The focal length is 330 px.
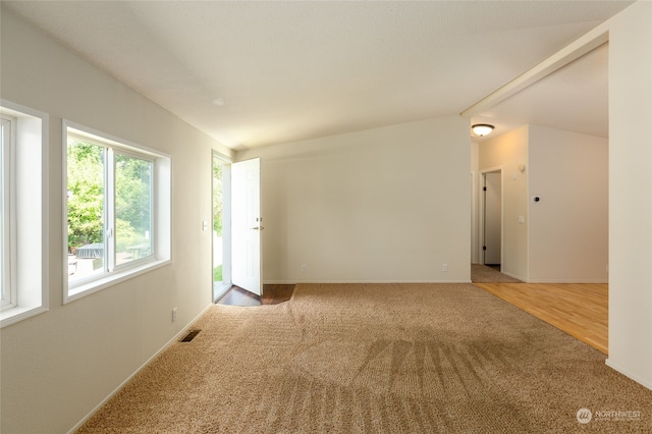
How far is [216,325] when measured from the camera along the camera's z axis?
11.8ft

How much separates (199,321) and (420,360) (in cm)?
246

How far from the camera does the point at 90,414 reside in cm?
203

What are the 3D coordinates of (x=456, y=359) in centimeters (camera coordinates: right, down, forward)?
(110, 119, 275)

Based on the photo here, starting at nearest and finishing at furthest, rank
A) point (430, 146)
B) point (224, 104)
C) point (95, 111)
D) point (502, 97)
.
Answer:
point (95, 111), point (224, 104), point (502, 97), point (430, 146)

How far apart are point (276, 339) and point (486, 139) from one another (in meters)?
6.06

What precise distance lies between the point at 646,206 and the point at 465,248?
333cm

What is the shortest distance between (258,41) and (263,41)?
0.03 m

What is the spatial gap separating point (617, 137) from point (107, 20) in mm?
3466

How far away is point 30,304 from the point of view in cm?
170

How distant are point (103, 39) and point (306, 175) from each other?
3927mm

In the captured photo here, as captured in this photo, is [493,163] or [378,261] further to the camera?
[493,163]

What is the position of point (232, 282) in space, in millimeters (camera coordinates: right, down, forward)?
(-1536, 1083, 5410)

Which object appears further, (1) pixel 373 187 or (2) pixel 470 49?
(1) pixel 373 187

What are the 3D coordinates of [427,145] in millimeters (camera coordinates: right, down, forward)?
(1722, -1220, 5578)

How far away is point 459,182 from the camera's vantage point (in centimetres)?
555

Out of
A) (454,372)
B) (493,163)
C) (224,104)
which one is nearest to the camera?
(454,372)

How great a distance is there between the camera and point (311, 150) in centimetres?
562

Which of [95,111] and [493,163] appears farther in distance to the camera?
[493,163]

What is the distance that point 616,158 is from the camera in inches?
99.2

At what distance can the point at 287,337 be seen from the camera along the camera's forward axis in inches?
128

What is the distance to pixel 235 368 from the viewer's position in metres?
2.62

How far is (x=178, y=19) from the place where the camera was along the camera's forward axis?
1766mm
